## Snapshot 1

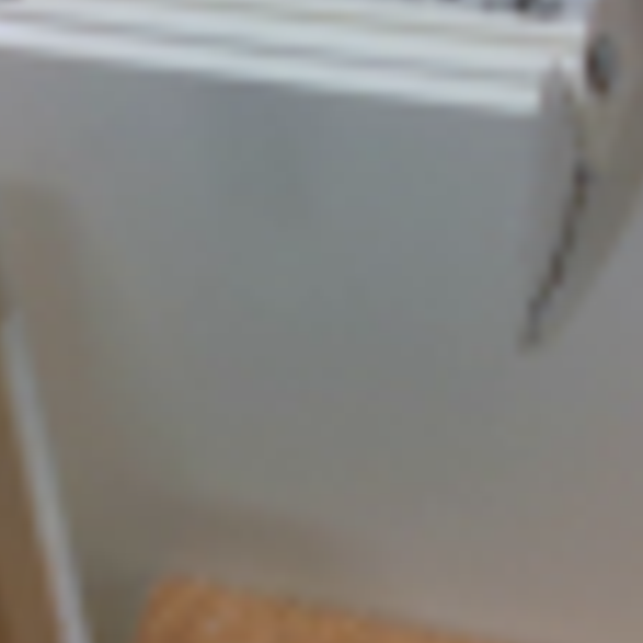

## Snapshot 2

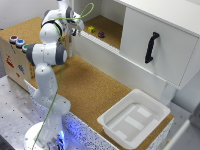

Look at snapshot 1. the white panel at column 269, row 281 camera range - 35.9 cm
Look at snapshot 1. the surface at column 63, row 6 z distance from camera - 32.3 cm
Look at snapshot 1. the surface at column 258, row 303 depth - 36.7 cm
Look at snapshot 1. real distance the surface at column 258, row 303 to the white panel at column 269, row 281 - 1.1 cm
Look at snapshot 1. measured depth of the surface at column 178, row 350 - 38.7 cm
